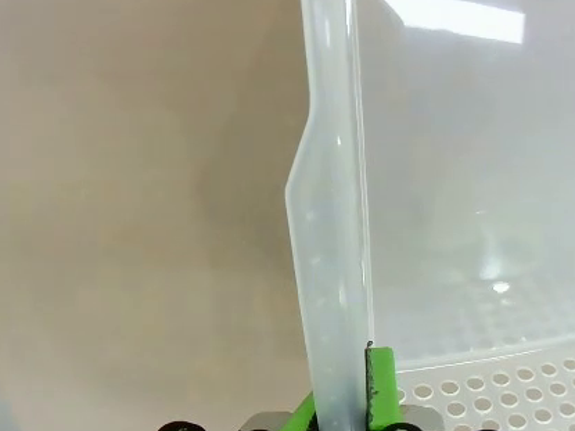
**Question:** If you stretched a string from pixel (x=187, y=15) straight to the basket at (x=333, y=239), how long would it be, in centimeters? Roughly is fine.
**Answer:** 11

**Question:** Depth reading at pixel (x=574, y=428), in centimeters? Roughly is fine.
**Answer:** 18

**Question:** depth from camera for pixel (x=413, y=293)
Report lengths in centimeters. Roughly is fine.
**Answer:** 20

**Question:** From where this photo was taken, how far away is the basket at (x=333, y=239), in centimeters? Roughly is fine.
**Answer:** 10

